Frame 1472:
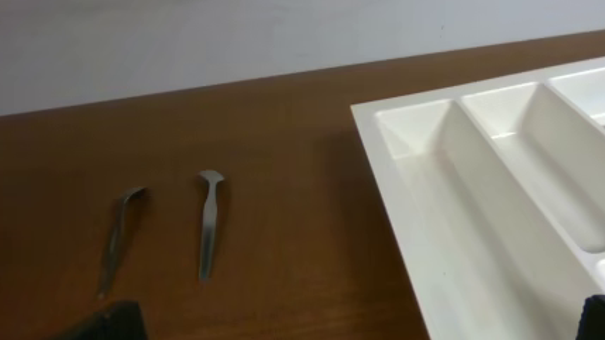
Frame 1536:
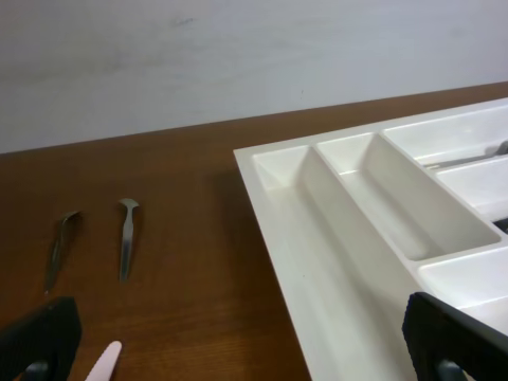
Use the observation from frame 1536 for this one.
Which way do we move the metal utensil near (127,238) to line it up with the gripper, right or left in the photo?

right

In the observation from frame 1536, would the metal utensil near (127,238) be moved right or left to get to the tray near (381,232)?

right

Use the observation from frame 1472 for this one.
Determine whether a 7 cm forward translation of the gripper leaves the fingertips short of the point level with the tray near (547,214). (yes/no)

yes

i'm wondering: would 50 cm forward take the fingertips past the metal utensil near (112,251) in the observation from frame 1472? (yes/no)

yes

